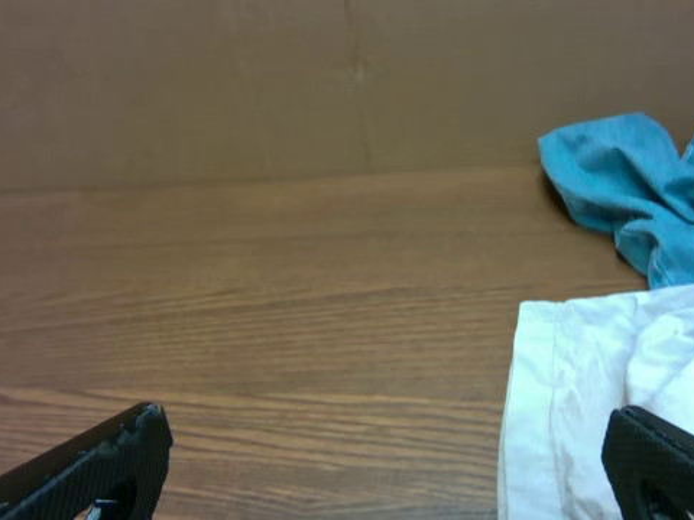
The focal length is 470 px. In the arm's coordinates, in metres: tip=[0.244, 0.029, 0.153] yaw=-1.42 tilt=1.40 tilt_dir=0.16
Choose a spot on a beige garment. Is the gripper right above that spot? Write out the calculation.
Beige garment: at (680, 377)
Where the gripper would land: below the picture
Gap right in the picture ≈ 0.127 m
Gap up in the picture ≈ 0.090 m
Picture right, in the arm's axes = (cos(yaw), sin(yaw)) = (cos(-1.42), sin(-1.42)) = (0.150, -0.989)
Picture up, in the arm's axes = (-sin(yaw), cos(yaw)) = (0.989, 0.150)
Move = gap right * picture right + gap up * picture up = 0.127 * (0.150, -0.989) + 0.090 * (0.989, 0.150) = (0.108, -0.112) m
Target = tip + move = (0.244, 0.029) + (0.108, -0.112) = (0.352, -0.083) m
Length of the move = sqrt(0.108^2 + (-0.112)^2) = 0.156 m
Lined up (within 0.02 m)? 0.156 >= 0.02, so no
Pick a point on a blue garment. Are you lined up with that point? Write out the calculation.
Blue garment: at (636, 179)
Where the gripper would land: below the picture
Gap right in the picture ≈ 0.218 m
Gap up in the picture ≈ 0.337 m
Picture right, in the arm's axes = (cos(yaw), sin(yaw)) = (cos(-1.42), sin(-1.42)) = (0.150, -0.989)
Picture up, in the arm's axes = (-sin(yaw), cos(yaw)) = (0.989, 0.150)
Move = gap right * picture right + gap up * picture up = 0.218 * (0.150, -0.989) + 0.337 * (0.989, 0.150) = (0.366, -0.165) m
Target = tip + move = (0.244, 0.029) + (0.366, -0.165) = (0.610, -0.136) m
Length of the move = sqrt(0.366^2 + (-0.165)^2) = 0.401 m
Lined up (within 0.02 m)? 0.401 >= 0.02, so no
